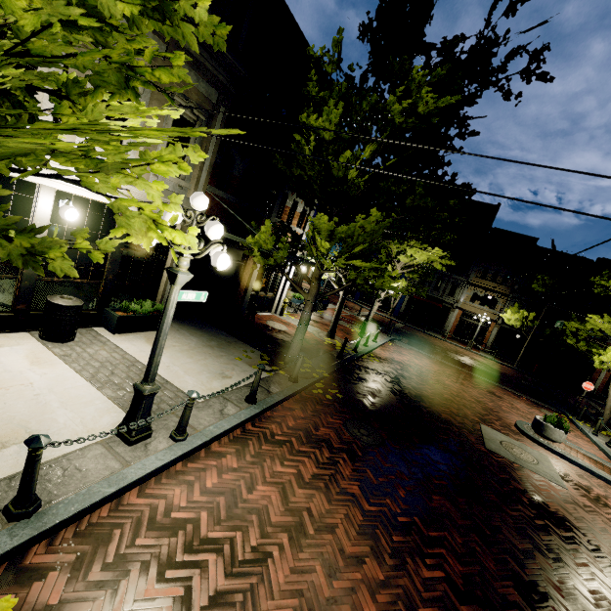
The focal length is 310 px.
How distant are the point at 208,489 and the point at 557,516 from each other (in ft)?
24.9

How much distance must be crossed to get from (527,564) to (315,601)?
13.2 feet

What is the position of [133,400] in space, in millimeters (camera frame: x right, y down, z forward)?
(-2497, 1379, 4554)

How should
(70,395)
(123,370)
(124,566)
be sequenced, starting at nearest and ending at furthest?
(124,566) → (70,395) → (123,370)

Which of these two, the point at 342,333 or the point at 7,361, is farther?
the point at 342,333

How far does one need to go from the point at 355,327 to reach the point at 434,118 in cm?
1430

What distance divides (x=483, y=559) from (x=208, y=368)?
250 inches

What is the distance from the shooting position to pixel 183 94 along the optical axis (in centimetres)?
744

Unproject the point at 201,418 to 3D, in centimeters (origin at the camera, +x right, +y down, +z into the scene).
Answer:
(-187, 205, 567)

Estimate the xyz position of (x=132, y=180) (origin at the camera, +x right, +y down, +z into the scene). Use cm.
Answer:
(-143, -103, 259)

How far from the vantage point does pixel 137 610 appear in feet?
9.48

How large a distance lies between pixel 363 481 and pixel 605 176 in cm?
573

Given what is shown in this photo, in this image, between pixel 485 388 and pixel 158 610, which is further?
pixel 485 388

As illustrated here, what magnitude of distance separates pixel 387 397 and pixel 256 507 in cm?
683

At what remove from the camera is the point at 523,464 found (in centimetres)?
883

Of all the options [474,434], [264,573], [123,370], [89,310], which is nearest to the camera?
[264,573]

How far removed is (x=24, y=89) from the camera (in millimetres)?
1884

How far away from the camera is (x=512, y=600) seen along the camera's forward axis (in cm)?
438

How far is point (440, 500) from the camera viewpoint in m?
6.01

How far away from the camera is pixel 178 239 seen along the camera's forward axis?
103 inches

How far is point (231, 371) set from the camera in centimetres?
788

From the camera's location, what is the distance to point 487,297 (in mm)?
24204

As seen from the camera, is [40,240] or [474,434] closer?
[40,240]
